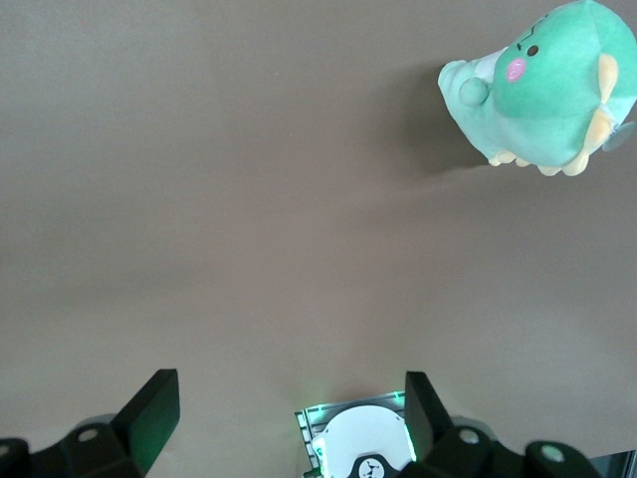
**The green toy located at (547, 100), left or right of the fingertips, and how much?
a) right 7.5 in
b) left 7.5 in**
a

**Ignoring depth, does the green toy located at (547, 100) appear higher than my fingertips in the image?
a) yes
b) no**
a

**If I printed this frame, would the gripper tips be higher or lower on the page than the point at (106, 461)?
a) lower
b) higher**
b

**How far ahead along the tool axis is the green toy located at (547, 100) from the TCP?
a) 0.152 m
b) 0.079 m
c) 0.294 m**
a

